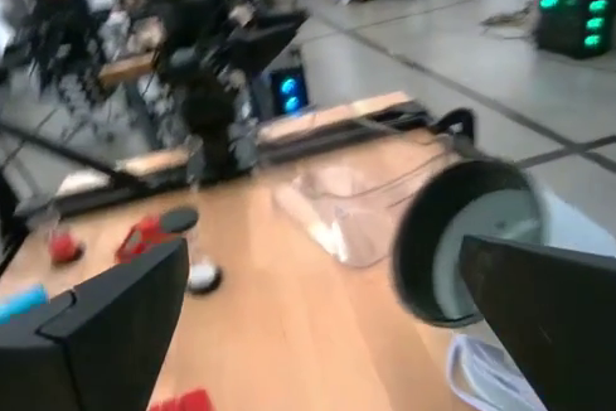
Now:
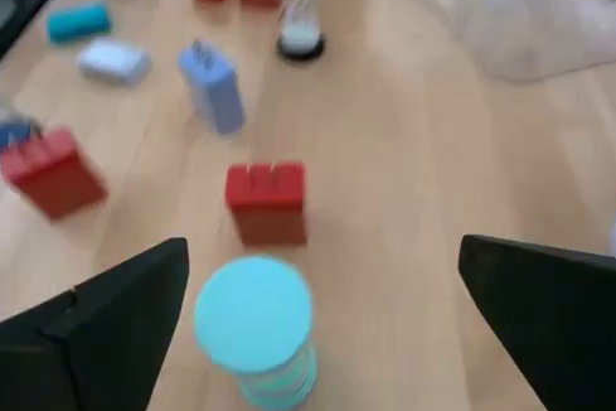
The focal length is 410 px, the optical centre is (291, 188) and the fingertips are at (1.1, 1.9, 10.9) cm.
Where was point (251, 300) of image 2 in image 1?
out of view
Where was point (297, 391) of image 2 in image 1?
out of view
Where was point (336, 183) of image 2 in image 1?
[242, 391]
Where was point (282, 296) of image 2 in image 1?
out of view
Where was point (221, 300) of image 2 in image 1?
out of view
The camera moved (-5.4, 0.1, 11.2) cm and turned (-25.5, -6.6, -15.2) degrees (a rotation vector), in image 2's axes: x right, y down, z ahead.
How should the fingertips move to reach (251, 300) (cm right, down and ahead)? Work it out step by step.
In image 1: out of view, so can't triangulate
Estimated depth ≈ 15.0 cm
Right of the camera = (x - centre x) × depth / focal length = (251 - 291) × 15.0 / 410 = -1.5 cm
Down from the camera = (y - centre y) × depth / focal length = (300 - 188) × 15.0 / 410 = 4.1 cm
Offset = (right, down, depth) - fingertips = (-1.5, 4.1, 15.0) - (1.1, 1.9, 10.9) = (-2.6, 2.2, 4.1) cm
Between the fingers? no
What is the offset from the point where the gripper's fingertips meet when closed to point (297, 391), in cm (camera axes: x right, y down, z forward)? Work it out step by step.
In image 1: out of view, so can't triangulate
Estimated depth ≈ 19.3 cm
Right of the camera = (x - centre x) × depth / focal length = (297 - 291) × 19.3 / 410 = 0.3 cm
Down from the camera = (y - centre y) × depth / focal length = (391 - 188) × 19.3 / 410 = 9.6 cm
Offset = (right, down, depth) - fingertips = (0.3, 9.6, 19.3) - (1.1, 1.9, 10.9) = (-0.8, 7.7, 8.4) cm
Between the fingers? no
